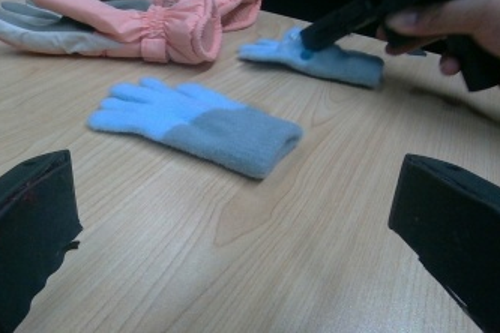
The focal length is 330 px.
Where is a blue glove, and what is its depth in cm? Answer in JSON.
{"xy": [183, 116], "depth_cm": 21.7}
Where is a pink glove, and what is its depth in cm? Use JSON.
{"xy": [168, 33], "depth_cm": 27.3}
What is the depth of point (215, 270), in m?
0.142
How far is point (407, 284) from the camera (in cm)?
14.2
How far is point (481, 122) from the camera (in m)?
0.257
